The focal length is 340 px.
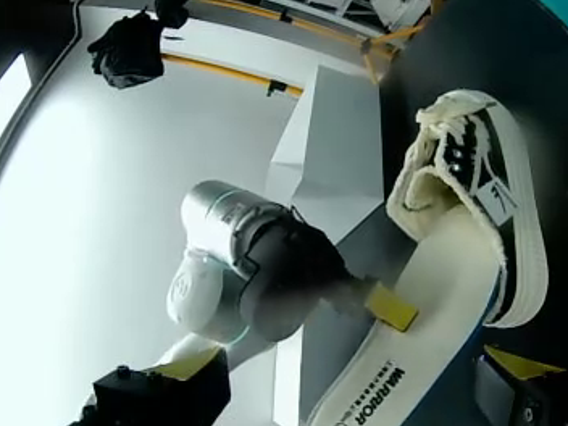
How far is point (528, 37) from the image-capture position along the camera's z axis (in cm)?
26.5

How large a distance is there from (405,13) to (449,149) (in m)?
2.404

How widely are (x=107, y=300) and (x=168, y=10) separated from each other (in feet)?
5.423

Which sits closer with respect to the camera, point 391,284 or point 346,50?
point 391,284

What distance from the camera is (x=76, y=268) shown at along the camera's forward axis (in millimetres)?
1499

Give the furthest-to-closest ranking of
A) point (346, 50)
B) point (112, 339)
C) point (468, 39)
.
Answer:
point (346, 50), point (112, 339), point (468, 39)

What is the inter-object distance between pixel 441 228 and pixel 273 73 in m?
2.118

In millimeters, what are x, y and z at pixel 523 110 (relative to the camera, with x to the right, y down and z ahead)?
(232, -109, 266)

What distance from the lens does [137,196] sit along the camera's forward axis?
173.1cm

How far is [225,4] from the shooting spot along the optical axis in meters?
1.853

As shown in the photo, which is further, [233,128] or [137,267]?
[233,128]

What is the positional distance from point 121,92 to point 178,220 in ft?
3.272

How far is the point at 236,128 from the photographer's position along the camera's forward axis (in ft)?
6.602

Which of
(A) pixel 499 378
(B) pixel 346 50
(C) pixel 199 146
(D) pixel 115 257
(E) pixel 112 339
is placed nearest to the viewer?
(A) pixel 499 378

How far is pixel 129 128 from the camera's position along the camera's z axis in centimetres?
187.3

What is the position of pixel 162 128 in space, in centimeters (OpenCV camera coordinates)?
(-74.8, -50.6, 191.6)

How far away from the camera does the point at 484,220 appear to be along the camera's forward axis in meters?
0.215

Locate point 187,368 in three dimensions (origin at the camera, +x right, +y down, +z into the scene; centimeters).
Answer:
(-3.2, 4.7, 9.5)

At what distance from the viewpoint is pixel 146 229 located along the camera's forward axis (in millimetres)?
1672

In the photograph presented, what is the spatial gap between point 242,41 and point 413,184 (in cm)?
221.5

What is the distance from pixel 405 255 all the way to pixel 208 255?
0.259 metres

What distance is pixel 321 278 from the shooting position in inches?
11.92

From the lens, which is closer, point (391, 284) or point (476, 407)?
point (476, 407)
